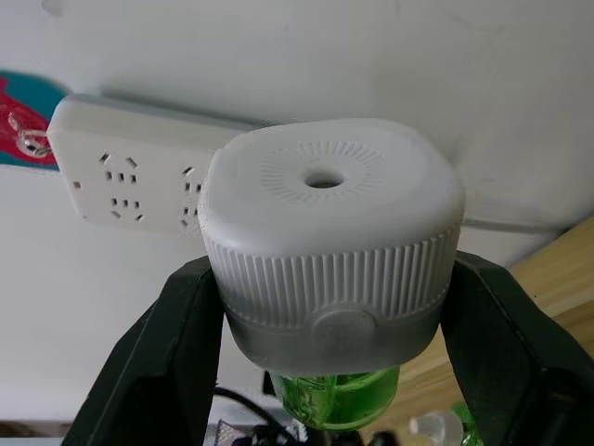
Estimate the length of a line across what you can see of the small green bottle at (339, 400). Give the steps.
True size ~ 3.2 cm
Edges: (283, 404), (392, 397)
Size in pixels = sqrt((392 - 283)**2 + (404 - 397)**2) = 109 px
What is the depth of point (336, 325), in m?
0.074
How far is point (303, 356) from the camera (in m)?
0.080
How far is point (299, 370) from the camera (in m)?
0.083
